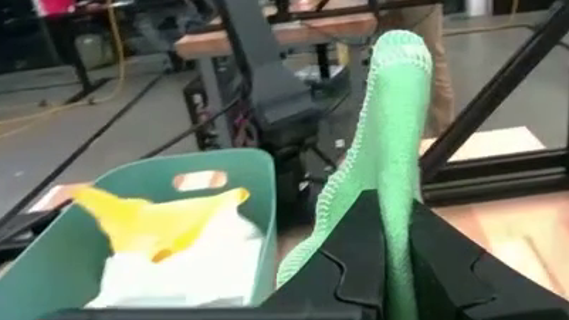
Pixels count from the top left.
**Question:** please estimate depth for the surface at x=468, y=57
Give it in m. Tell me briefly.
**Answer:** Along the camera's viewing axis, the surface at x=468, y=57 is 3.68 meters out.

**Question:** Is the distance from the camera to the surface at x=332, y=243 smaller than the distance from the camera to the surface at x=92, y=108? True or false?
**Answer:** True.

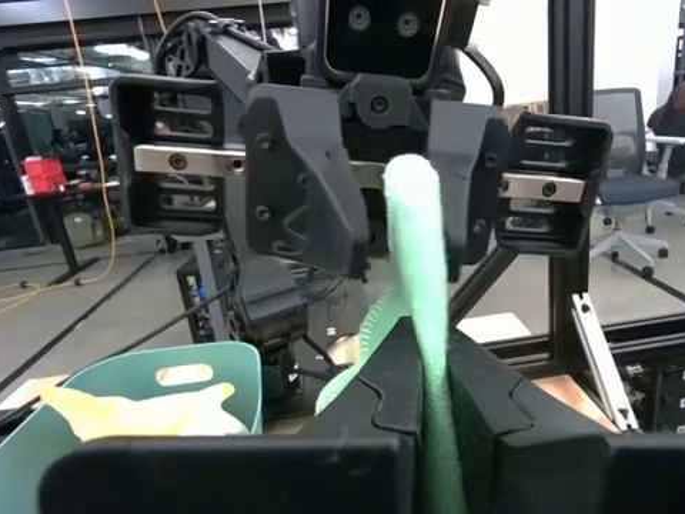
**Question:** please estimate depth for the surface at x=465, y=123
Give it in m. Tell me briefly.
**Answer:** Along the camera's viewing axis, the surface at x=465, y=123 is 0.16 meters out.

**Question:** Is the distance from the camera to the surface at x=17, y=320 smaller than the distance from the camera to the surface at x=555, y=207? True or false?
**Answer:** False.

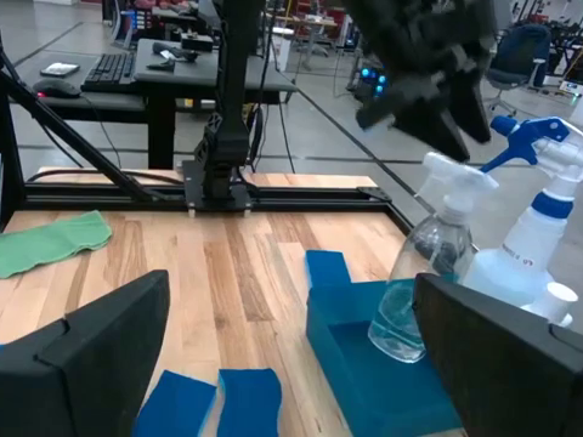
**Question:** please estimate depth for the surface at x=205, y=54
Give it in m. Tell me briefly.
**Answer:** Along the camera's viewing axis, the surface at x=205, y=54 is 1.35 meters out.

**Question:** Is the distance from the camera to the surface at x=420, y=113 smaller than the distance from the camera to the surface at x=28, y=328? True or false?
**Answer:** True.

